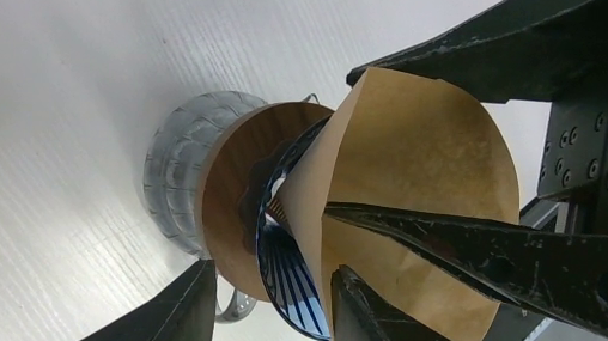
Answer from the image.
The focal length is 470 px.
Prompt: How far to go forward till I'm level with the coffee filter at (430, 169)?
Response: 4.2 centimeters

Prompt: By how much, and which way, is the coffee filter at (430, 169) off to the side of the gripper?
Response: right: 5.8 centimeters

